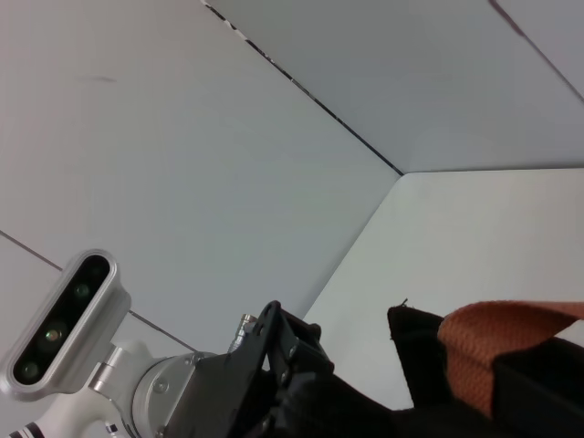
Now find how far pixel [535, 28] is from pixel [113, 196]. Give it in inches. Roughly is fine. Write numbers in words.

Twenty-one inches

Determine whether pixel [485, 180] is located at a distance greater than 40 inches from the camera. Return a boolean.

False

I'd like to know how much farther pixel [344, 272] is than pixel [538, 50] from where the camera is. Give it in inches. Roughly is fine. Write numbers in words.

Fourteen inches

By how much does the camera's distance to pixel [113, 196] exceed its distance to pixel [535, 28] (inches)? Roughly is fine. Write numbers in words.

Eleven inches

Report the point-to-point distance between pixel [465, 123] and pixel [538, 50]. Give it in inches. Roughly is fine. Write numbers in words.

Seven inches

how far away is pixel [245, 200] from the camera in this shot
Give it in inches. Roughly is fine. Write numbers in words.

Thirty-two inches

